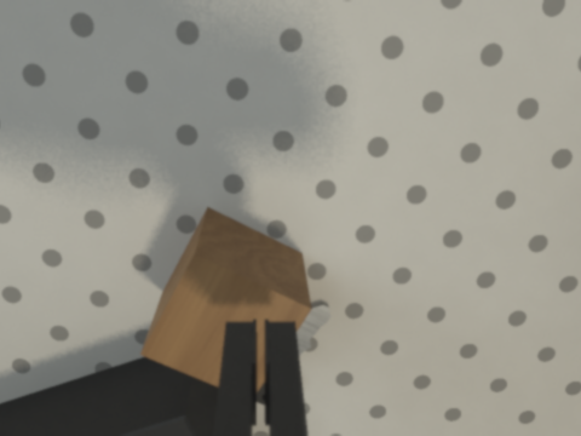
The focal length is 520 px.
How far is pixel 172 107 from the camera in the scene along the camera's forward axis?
164 mm

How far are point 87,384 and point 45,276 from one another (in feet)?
0.144

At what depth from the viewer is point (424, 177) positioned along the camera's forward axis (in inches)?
6.98

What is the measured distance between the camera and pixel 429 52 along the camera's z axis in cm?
16.2

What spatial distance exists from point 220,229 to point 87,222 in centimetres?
4.9

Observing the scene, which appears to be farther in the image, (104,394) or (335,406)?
(335,406)

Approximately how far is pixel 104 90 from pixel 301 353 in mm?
116

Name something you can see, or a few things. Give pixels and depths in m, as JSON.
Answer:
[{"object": "cube", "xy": [222, 292], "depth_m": 0.147}]

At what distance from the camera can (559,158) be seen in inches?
6.98

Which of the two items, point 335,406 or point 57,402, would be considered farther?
point 335,406

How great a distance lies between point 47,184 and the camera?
0.563 ft

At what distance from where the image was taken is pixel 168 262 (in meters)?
0.184

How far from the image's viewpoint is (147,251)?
182mm

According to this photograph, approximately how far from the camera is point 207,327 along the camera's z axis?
15.1cm

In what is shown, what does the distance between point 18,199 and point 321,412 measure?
140 millimetres

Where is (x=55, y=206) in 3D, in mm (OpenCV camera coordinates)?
(-80, -4, 174)

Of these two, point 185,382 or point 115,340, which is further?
point 115,340

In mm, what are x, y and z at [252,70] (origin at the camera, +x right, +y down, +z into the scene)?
(-12, -46, 161)
